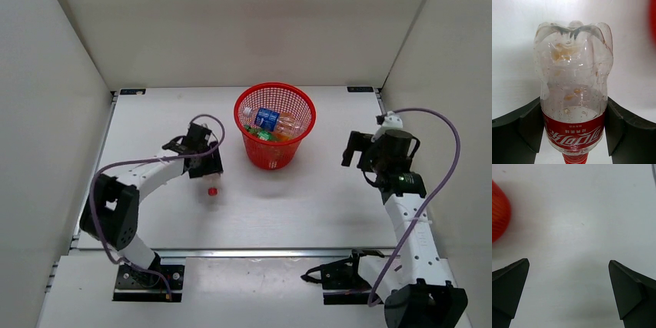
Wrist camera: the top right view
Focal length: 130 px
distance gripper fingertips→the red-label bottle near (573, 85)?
Looks like 52 mm.

